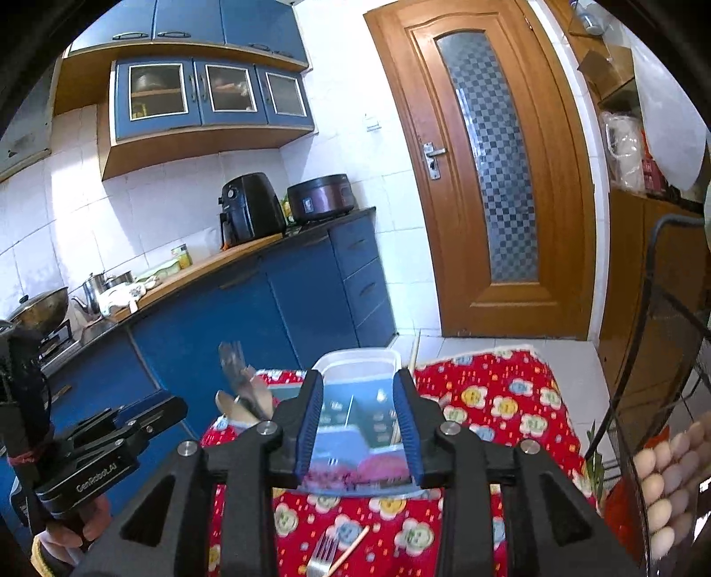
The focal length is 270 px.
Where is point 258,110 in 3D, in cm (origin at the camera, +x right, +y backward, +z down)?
(-45.0, -94.9, -90.9)

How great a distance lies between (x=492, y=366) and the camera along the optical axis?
39.6 cm

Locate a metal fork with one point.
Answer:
(322, 555)

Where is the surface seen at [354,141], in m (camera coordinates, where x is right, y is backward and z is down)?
(-0.011, -1.253, -0.888)

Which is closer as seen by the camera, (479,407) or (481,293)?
(479,407)

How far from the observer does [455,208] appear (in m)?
1.164

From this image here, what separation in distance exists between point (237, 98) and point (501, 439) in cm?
141.1

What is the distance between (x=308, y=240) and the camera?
1003 millimetres

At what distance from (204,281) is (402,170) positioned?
1.053m

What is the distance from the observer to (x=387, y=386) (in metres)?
0.261

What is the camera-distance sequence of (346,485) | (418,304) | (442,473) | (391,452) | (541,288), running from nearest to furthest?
1. (442,473)
2. (391,452)
3. (346,485)
4. (541,288)
5. (418,304)

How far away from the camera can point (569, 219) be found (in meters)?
0.906

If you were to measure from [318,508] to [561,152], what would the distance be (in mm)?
1417

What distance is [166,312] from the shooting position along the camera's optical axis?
556 mm

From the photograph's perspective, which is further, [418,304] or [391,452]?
[418,304]

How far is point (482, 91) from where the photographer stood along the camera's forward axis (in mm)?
827

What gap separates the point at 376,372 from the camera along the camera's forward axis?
15.94 inches

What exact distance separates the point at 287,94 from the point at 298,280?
41.56 inches
